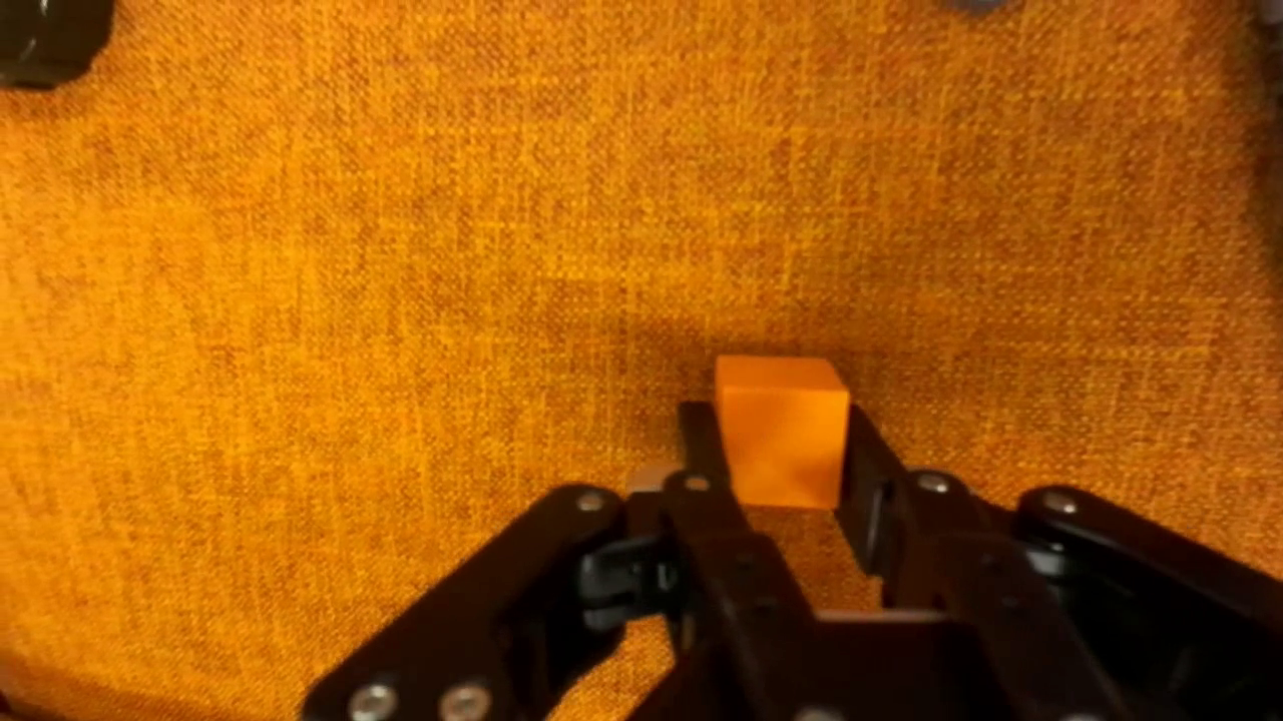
| the orange block width estimate | 25 mm |
| distance camera to the orange block | 146 mm |
